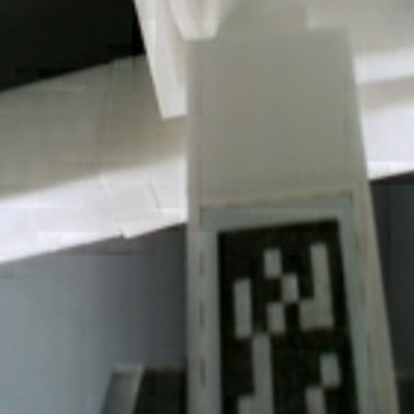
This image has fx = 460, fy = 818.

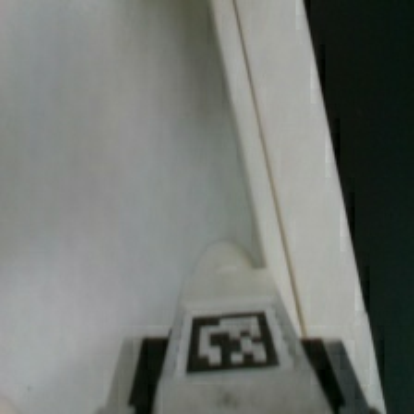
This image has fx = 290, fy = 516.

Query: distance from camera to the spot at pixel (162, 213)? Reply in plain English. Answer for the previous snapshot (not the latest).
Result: From where the picture was taken, the spot at pixel (162, 213) is about 16.2 centimeters away.
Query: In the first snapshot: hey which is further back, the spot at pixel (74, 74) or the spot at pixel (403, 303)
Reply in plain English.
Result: Comparing how far the spot at pixel (74, 74) and the spot at pixel (403, 303) are from the camera, the farther is the spot at pixel (403, 303).
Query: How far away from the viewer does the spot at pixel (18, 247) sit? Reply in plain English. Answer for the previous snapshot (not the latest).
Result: The camera depth at the spot at pixel (18, 247) is 17.5 centimeters.
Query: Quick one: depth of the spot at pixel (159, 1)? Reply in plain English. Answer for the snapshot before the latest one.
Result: The camera sees the spot at pixel (159, 1) at a depth of 11.0 centimeters.
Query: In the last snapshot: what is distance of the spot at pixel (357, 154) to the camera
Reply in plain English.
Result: The estimated depth of the spot at pixel (357, 154) from the camera is 12.4 centimeters.
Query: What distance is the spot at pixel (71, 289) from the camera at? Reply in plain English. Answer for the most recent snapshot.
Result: Along the camera's viewing axis, the spot at pixel (71, 289) is 13.6 centimeters out.
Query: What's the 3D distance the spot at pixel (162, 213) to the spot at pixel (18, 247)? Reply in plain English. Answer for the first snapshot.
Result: Taking depth into account, the spot at pixel (162, 213) and the spot at pixel (18, 247) are 5.4 centimeters apart.
